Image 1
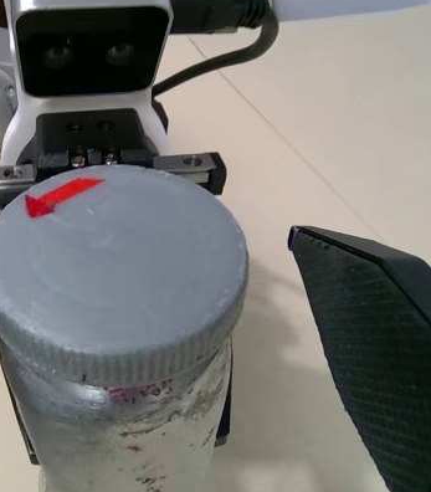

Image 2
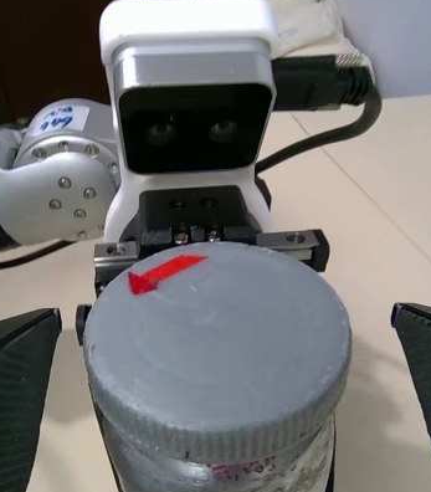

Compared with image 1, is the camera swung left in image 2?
yes

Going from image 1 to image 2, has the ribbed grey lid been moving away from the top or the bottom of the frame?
the top

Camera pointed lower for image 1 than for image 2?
yes

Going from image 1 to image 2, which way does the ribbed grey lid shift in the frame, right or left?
right

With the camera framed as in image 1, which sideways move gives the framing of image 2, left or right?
left

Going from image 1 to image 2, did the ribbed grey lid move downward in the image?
yes

